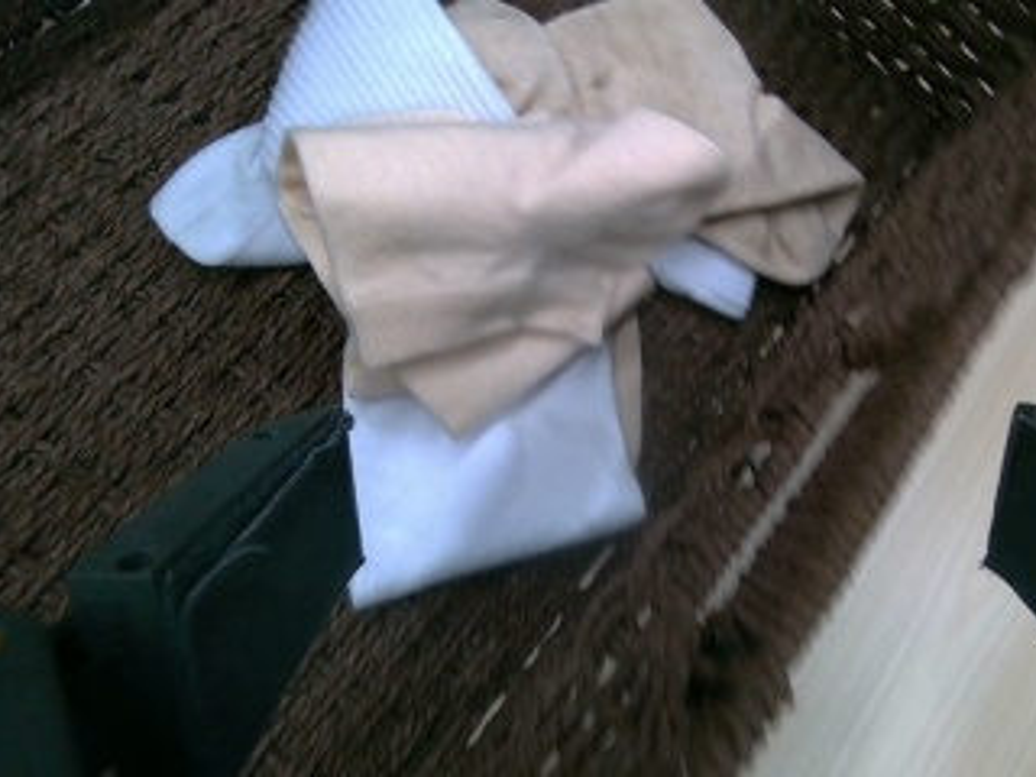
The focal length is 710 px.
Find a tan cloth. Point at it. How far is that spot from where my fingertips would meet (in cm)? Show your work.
Where the fingertips would meet: at (662, 435), depth ≈ 11.4 cm
Tan cloth: at (480, 231), depth ≈ 16.1 cm
Forward = object depth − fingertip depth = 16.1 − 11.4 = 4.7 cm
Right of the fingertips ≈ -3.8 cm
Down from the fingertips ≈ -4.4 cm
Distance = √(forward² + right² + down²) = √(4.7² + (-3.8)² + (-4.4)²) = 7.5 cm
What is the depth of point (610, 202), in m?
0.17
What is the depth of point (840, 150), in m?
0.27
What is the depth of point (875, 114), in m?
0.28
